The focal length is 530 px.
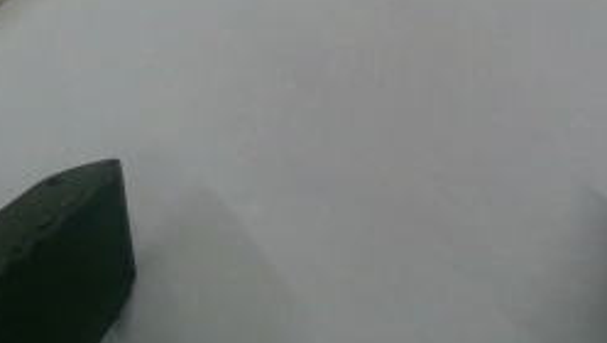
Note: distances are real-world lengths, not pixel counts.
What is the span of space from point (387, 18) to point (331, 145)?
0.102 feet

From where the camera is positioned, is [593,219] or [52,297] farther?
[593,219]

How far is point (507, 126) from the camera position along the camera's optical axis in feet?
0.36

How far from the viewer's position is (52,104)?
0.10 meters

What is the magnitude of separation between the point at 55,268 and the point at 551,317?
0.265ft

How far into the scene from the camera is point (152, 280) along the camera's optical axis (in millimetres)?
93

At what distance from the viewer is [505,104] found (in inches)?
4.35

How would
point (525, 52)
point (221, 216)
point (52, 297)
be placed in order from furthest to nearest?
1. point (525, 52)
2. point (221, 216)
3. point (52, 297)

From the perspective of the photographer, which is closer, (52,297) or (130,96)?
(52,297)

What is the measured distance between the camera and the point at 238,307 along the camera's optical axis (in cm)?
9.8

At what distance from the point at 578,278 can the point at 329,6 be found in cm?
7.3

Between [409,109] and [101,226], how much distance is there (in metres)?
0.06

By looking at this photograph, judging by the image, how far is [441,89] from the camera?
0.370ft

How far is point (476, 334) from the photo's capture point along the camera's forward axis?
9.4 cm

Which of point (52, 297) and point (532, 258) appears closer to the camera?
point (52, 297)

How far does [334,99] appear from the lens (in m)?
0.10

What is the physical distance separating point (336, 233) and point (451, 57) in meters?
0.05

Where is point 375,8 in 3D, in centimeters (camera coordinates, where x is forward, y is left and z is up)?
(11.1, -1.6, 3.5)

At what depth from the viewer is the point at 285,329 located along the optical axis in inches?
3.78

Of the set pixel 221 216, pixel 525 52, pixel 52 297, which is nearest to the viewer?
pixel 52 297

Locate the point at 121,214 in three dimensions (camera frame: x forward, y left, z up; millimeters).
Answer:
(83, 27, -6)

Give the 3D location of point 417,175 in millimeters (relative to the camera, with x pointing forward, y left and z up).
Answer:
(104, -23, -1)
